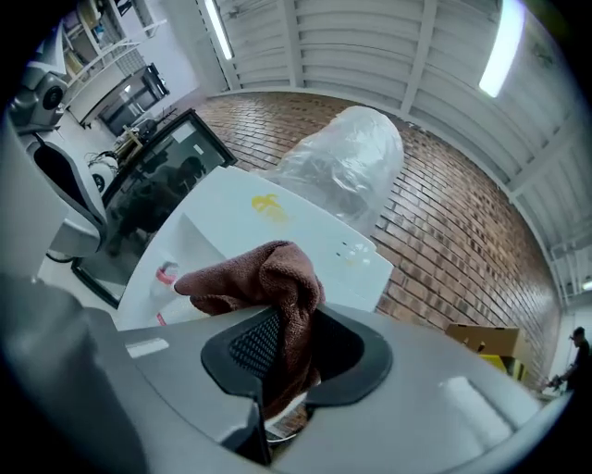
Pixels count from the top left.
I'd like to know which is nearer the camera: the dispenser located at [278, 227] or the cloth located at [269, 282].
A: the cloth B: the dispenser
A: the cloth
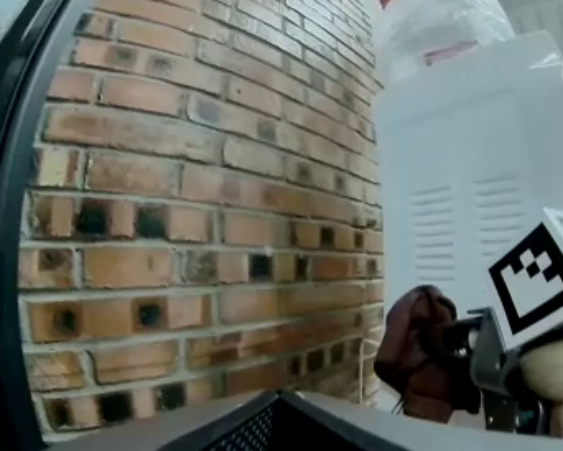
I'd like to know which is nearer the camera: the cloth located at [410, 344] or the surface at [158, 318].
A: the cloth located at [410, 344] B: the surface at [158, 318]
A: the cloth located at [410, 344]
